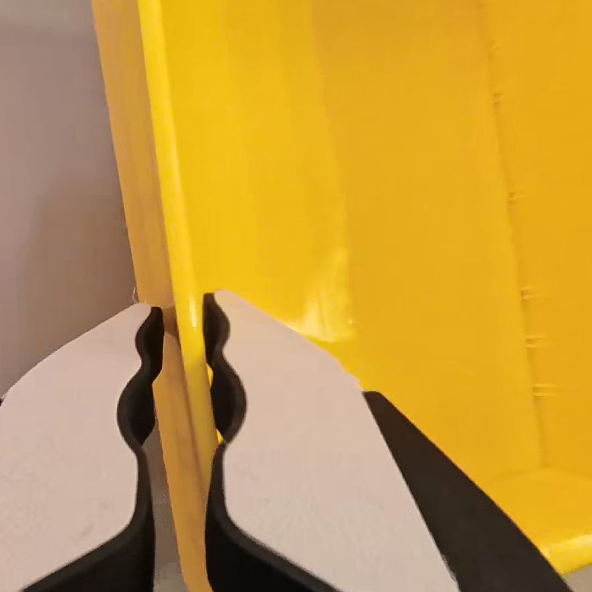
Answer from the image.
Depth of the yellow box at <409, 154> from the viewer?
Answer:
Roughly 24.7 cm from the viewpoint.
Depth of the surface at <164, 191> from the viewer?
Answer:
Roughly 11.6 cm from the viewpoint.
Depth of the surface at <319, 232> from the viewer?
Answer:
Roughly 22.4 cm from the viewpoint.
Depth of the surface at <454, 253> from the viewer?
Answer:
Roughly 25.5 cm from the viewpoint.
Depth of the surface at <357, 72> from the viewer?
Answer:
Roughly 23.7 cm from the viewpoint.
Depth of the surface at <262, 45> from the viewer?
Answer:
Roughly 21.7 cm from the viewpoint.
